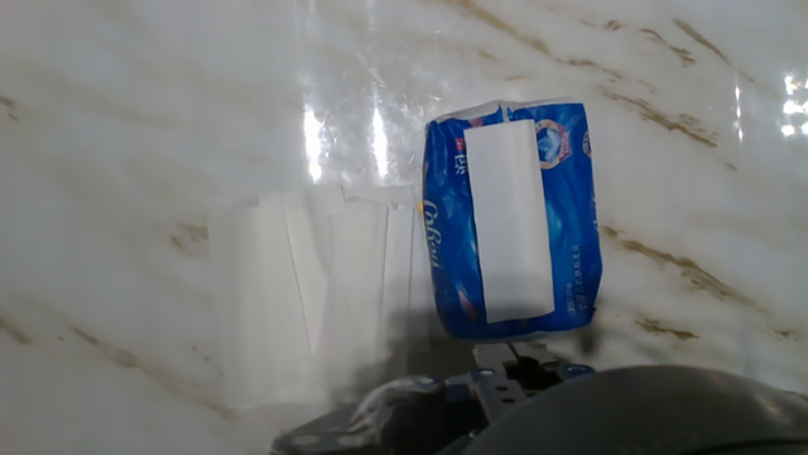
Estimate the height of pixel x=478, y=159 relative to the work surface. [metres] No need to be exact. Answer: 0.06 metres
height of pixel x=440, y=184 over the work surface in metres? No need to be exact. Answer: 0.03 metres
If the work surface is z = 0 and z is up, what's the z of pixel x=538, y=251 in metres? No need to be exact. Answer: 0.06 metres
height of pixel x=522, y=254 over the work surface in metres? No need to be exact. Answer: 0.06 metres
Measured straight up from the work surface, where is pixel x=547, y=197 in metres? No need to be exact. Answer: 0.05 metres
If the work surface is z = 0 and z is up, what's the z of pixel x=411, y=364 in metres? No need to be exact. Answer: 0.00 metres
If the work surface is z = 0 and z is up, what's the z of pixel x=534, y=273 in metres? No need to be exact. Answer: 0.06 metres
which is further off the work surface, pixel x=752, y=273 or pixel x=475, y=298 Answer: pixel x=475, y=298
